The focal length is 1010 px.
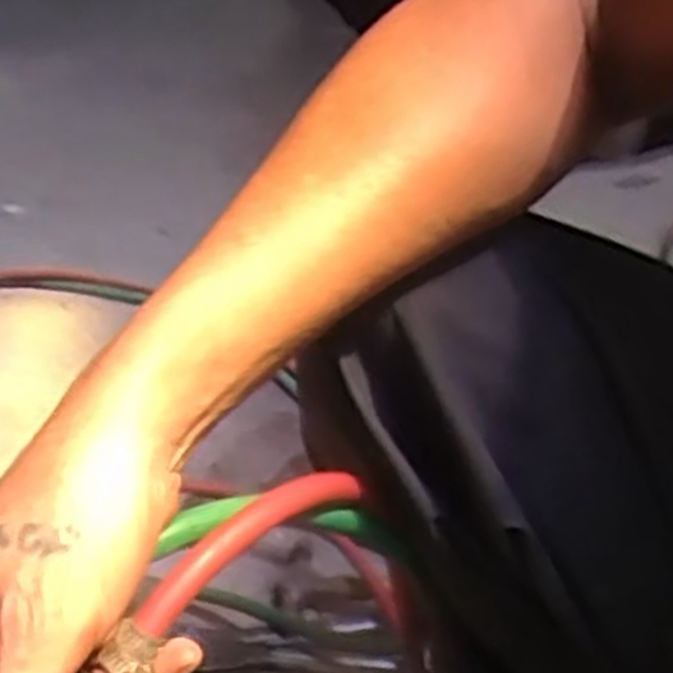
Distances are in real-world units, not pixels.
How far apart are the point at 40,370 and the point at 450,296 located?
74.0cm

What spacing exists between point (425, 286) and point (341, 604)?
17.41 inches

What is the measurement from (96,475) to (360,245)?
11.9 centimetres

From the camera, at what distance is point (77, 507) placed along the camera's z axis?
28.1 cm

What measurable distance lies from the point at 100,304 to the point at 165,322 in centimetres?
86.9

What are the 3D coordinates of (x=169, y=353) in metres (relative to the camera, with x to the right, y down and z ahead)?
(-0.053, 0.005, 0.313)

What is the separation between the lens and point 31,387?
101.1 cm

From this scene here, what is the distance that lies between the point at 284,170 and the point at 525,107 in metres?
0.084

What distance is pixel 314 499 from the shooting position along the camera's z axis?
0.363 m

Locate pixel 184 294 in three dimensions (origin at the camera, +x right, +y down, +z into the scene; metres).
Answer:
(-0.049, -0.013, 0.325)

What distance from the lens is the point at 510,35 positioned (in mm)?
371

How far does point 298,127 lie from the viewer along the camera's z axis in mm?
356

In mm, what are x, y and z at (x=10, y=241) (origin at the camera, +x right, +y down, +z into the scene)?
(-435, -125, 1333)

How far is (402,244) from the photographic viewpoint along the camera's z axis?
35.4 centimetres

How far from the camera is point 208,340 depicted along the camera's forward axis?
1.047ft

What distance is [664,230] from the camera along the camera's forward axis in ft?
3.943

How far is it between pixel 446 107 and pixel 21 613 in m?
0.217

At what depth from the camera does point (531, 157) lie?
374mm
